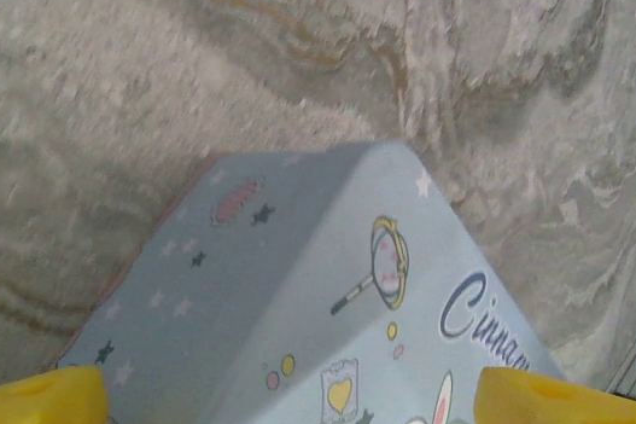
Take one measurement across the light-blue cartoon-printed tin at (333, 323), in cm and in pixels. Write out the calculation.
Physical size ≈ 13.4 cm
Opposite edges: (87, 323), (526, 323)
Size in the image = 526 − 87 = 439 px
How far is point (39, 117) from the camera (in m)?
0.129
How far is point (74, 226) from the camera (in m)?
0.137
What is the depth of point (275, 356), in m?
0.089
